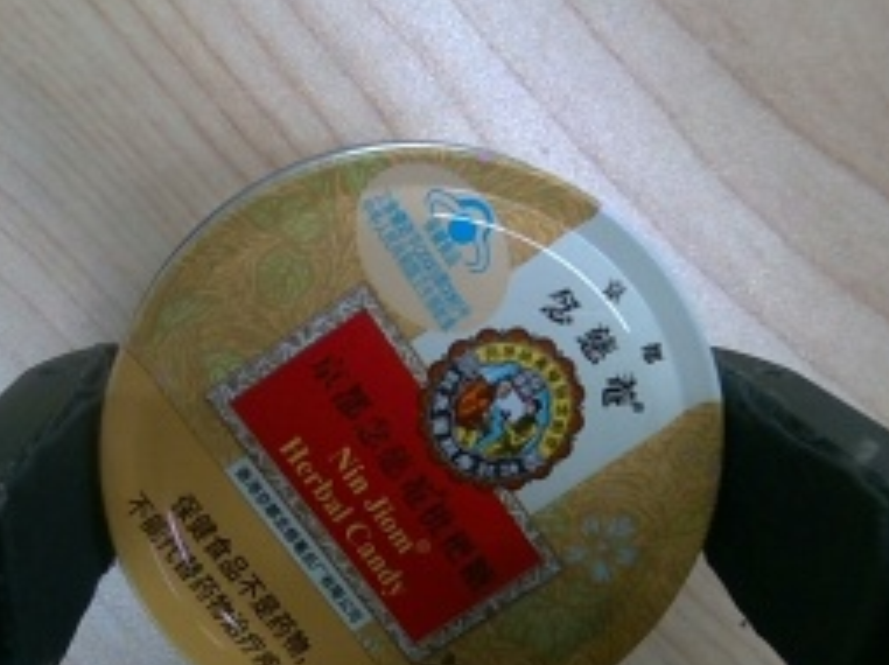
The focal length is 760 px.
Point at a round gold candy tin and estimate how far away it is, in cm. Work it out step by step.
Location: (414, 425)
Edges: (194, 659), (622, 231)
Size in pixels = sqrt((622 - 194)^2 + (659 - 231)^2) = 605 px
True size: about 6.4 cm
Distance = focal length * true size / size in pixels = 760 * 6.4 / 605 = 8.0 cm
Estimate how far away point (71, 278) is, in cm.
10.1
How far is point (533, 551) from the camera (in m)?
0.08
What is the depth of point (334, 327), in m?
0.08
